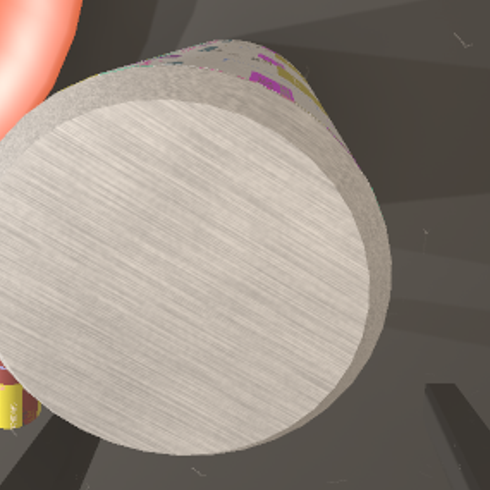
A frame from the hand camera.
> Does the direction the gripper faces take it within 4.7 cm of the surface at (x=224, y=482)? (yes/no)
no
> How far is the can from the end effector fingertips?
7.7 cm
> Tell me whether the jaws would still fall short of the surface at (x=224, y=482) once pushed 16 cm along their axis. (yes/no)
no
